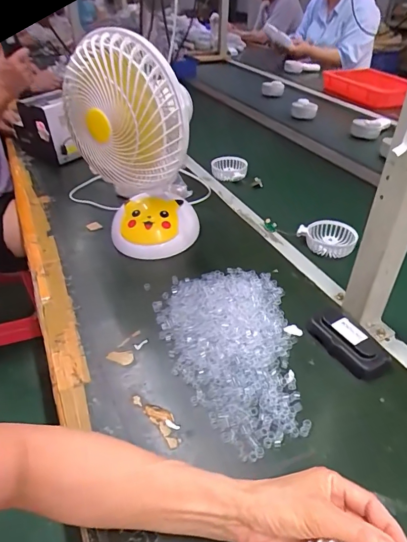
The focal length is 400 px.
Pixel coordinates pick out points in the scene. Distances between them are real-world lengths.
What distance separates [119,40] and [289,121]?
1017 mm

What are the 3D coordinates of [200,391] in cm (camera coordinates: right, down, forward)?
(-0.4, 14.1, 46.6)

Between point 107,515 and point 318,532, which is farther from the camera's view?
point 107,515

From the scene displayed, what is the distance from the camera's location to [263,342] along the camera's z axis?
509 millimetres

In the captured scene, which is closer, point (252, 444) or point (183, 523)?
point (183, 523)

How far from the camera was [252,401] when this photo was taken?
451 millimetres

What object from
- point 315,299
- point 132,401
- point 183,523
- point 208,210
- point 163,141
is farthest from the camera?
point 208,210

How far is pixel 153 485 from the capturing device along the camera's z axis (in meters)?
0.339

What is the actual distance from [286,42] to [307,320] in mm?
1677

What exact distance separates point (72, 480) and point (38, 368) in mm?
1060

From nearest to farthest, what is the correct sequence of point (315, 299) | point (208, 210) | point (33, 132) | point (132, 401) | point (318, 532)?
point (318, 532)
point (132, 401)
point (315, 299)
point (208, 210)
point (33, 132)

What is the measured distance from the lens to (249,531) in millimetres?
316

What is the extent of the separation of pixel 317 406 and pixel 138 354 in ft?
0.748

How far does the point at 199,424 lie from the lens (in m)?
0.438

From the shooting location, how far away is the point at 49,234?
0.744 metres

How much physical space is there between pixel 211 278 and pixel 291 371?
0.624 ft

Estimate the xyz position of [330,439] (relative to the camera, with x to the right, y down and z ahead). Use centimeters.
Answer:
(13.4, 17.8, 42.1)

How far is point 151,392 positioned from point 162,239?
27.8cm

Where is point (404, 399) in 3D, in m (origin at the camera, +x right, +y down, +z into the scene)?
(0.232, 0.149, 0.459)

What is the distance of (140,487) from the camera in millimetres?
339

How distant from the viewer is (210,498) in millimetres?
326

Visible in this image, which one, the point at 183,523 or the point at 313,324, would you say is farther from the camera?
the point at 313,324

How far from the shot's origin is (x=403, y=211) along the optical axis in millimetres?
454
